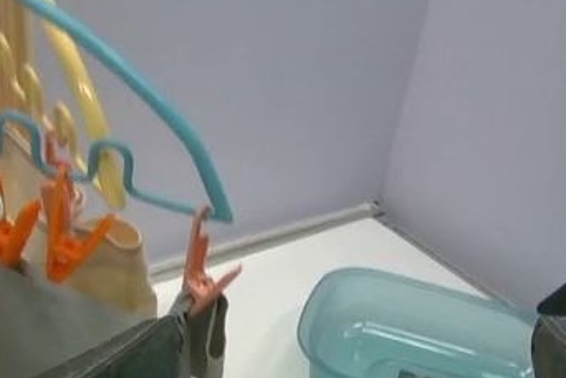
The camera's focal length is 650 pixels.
If each half of the frame held a separate inventory, which half's inventory, right or left, would contain the orange clip located at (68, 251)?
Answer: left
In the camera image, with column numbers increasing rightward, does the orange clip located at (68, 251) have a smaller or larger column number than the gripper?
Answer: smaller
